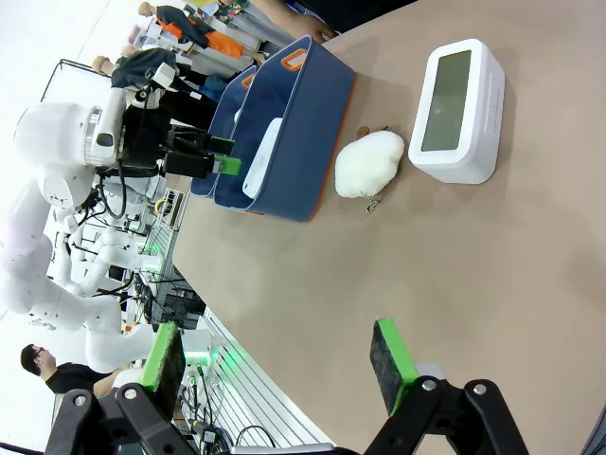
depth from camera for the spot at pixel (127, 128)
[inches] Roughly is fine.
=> 15 inches.
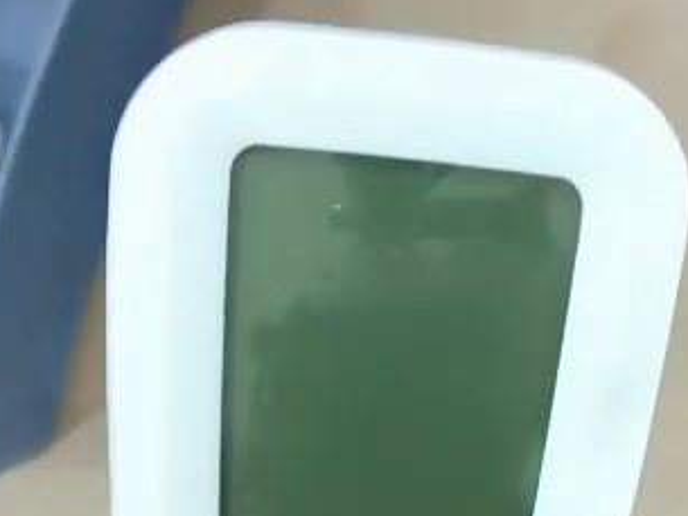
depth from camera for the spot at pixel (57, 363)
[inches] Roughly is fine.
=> 13 inches.
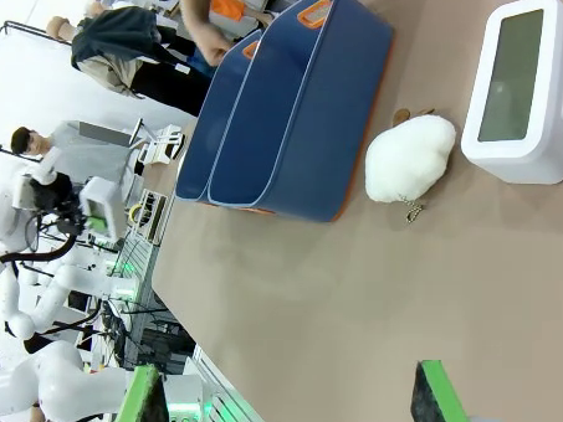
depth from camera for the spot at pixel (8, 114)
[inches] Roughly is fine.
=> 122 inches.
